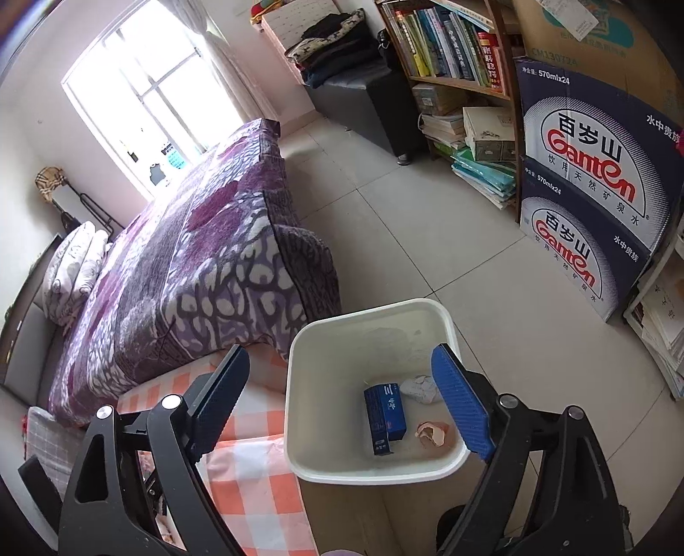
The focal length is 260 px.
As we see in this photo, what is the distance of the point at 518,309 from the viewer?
0.499 meters

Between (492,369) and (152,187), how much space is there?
9.628ft

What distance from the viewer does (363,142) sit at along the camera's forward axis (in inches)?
50.92

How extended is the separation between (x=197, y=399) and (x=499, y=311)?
0.605 meters

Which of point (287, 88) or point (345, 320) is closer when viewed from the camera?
point (345, 320)

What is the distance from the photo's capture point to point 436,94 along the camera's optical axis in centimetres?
63.2

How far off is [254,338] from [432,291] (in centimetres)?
42.8

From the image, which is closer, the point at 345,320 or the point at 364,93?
the point at 345,320

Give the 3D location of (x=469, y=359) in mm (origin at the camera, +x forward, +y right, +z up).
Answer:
(491, 268, -169)

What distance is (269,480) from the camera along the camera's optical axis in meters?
0.255

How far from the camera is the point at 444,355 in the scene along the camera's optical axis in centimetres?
10.1

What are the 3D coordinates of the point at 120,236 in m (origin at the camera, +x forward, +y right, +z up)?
(1.459, -1.685, 0.327)

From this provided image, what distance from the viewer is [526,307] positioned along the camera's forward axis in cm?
49.3

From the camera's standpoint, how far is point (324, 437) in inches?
13.74

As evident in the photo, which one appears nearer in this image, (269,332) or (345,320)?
(345,320)

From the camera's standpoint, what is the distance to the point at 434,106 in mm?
680

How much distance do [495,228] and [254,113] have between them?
1964mm

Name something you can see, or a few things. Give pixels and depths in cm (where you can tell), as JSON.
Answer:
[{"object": "blue box", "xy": [383, 417], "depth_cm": 44.8}, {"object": "small wrapper", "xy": [434, 433], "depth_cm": 35.3}, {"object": "bin", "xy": [372, 466]}, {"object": "tiled floor", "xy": [406, 223], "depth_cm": 79.9}, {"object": "tissue wad", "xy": [421, 389], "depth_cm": 45.9}]
